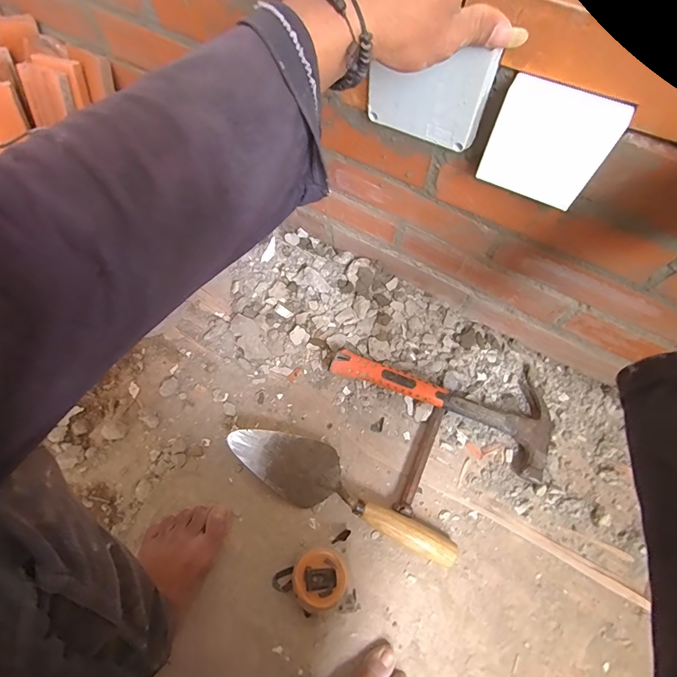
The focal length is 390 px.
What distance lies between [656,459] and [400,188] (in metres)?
0.36

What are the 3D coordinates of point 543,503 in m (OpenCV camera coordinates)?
(0.271, 0.219, 0.513)

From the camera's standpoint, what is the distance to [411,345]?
58.8 cm

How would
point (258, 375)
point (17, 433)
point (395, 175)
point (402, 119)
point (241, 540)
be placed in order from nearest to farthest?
point (17, 433), point (402, 119), point (395, 175), point (241, 540), point (258, 375)

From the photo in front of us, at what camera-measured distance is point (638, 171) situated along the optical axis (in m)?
0.31

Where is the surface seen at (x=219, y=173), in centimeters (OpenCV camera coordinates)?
(-6.5, -9.1, 21.3)

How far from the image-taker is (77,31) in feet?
1.69

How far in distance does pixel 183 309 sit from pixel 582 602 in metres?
0.68

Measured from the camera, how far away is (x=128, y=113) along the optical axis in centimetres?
19.4

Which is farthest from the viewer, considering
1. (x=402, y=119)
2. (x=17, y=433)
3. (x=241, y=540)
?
(x=241, y=540)

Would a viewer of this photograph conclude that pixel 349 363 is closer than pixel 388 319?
Yes

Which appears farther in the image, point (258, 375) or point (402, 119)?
point (258, 375)

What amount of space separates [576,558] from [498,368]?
0.845 ft

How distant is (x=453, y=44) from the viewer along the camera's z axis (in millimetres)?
251

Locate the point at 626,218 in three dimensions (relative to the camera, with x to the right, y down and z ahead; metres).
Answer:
(0.259, -0.108, 0.349)

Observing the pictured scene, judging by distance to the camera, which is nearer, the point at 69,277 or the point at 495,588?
the point at 69,277

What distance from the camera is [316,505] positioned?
52.2cm

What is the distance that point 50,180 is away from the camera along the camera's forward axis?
18.0 cm

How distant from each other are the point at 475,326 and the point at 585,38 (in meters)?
0.39

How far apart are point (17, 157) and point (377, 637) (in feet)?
1.85

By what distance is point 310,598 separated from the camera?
0.45 metres

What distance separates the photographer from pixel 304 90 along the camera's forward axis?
0.22 metres

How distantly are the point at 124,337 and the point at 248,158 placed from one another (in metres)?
0.12
